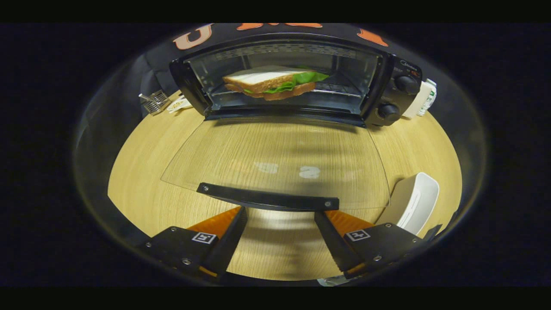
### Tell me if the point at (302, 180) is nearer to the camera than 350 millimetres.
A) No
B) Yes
B

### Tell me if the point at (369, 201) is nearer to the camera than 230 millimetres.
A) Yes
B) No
A

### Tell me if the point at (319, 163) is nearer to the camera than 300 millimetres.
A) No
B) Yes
B

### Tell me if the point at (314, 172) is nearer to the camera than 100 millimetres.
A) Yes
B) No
B

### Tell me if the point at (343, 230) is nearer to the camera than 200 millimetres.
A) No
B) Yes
B

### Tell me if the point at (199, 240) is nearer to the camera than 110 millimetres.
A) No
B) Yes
B

